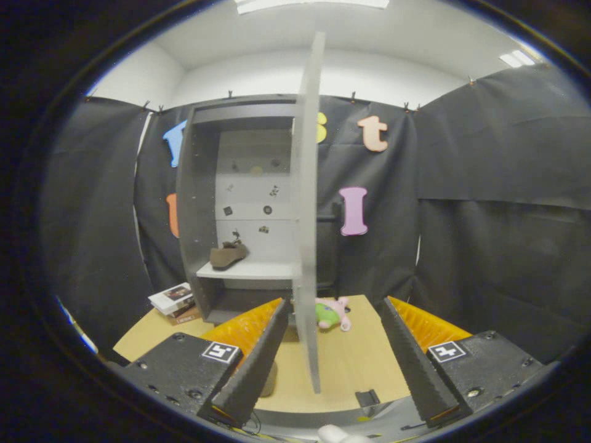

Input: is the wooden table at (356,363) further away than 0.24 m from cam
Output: yes
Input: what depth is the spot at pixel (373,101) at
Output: 1.052 m
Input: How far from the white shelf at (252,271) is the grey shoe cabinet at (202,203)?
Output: 0.324 m
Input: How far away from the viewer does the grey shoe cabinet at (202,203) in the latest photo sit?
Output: 0.671 m
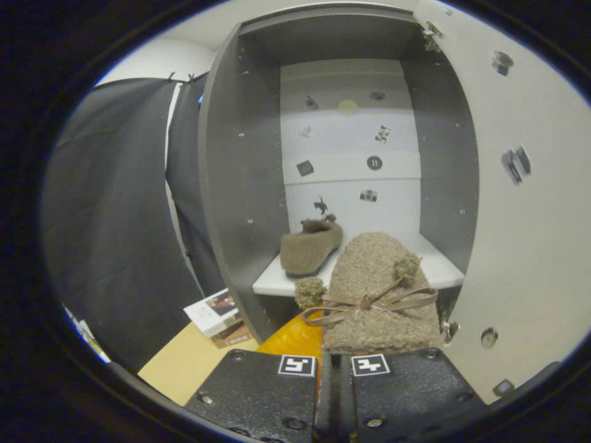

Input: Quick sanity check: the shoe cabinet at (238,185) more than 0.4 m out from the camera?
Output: no
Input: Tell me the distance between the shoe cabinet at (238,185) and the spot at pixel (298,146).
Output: 0.258 m
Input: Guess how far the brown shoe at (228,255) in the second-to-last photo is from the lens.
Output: 0.615 m
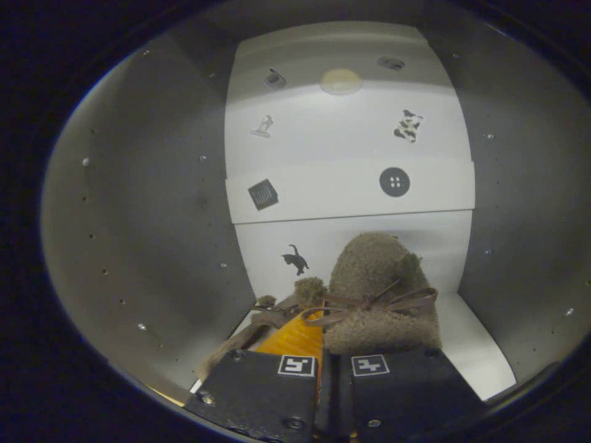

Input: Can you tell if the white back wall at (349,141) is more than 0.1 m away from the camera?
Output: yes
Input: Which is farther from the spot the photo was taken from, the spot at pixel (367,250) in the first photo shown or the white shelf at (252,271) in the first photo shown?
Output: the spot at pixel (367,250) in the first photo shown
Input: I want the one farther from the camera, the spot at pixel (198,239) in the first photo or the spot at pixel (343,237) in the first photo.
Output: the spot at pixel (343,237) in the first photo
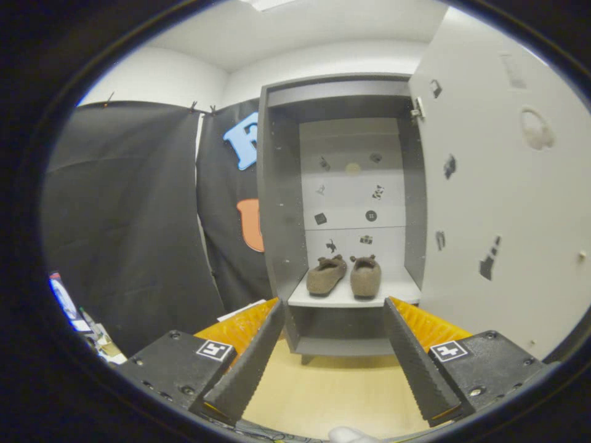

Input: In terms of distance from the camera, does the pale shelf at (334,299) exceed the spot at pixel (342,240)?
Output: no
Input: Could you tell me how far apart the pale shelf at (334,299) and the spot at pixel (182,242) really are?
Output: 0.905 m
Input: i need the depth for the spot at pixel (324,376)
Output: 0.454 m
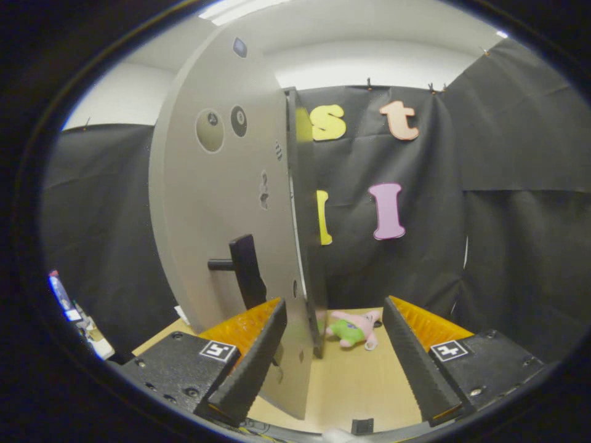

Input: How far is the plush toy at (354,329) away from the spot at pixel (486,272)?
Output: 0.733 m
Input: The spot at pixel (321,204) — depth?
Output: 1.029 m
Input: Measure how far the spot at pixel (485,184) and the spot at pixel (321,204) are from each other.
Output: 0.838 m
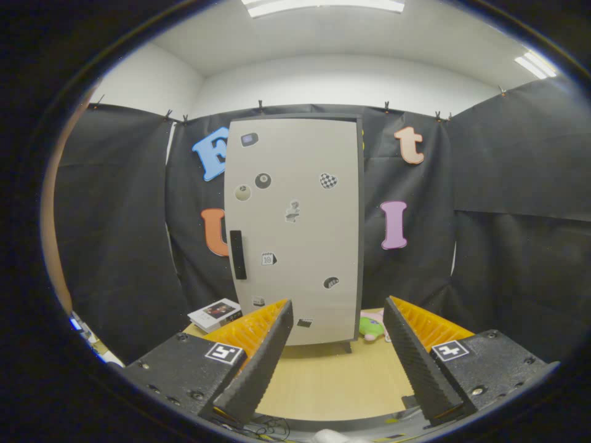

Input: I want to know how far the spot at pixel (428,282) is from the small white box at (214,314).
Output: 1.262 m
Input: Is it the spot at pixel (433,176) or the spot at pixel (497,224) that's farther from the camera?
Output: the spot at pixel (433,176)
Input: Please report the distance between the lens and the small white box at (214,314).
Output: 0.780 m
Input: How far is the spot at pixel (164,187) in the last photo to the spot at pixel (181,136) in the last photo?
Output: 0.440 m
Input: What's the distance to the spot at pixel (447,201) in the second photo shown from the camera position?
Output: 0.281 m
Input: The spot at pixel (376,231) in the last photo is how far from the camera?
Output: 1.077 m
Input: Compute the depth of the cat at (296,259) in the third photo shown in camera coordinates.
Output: 0.283 m
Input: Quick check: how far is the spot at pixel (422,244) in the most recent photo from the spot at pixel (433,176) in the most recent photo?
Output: 0.495 m
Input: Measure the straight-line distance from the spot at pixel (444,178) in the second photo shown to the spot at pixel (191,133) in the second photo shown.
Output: 1.055 m
